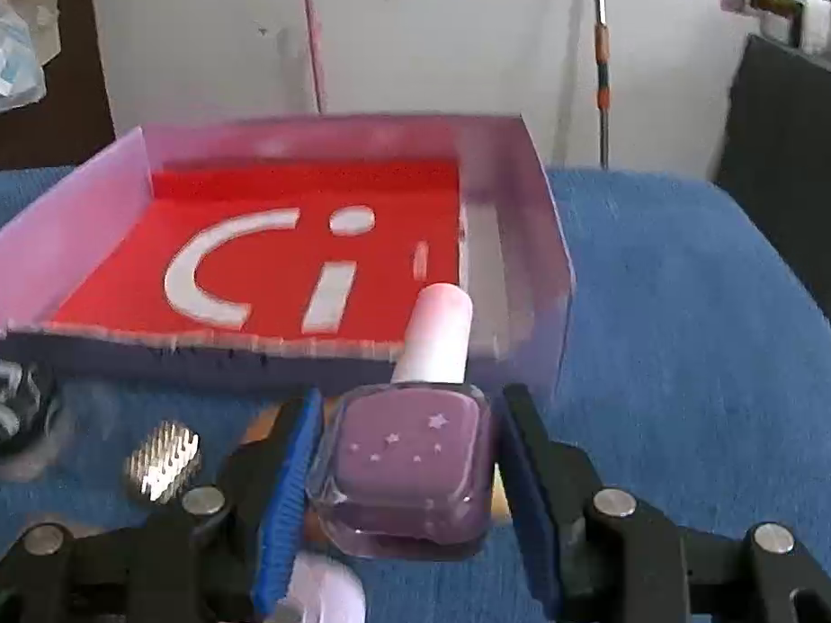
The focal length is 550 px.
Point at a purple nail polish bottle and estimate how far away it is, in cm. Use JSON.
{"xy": [402, 473], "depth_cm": 9.8}
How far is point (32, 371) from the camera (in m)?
0.222
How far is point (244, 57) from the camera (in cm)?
138.0
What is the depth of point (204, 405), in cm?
24.5
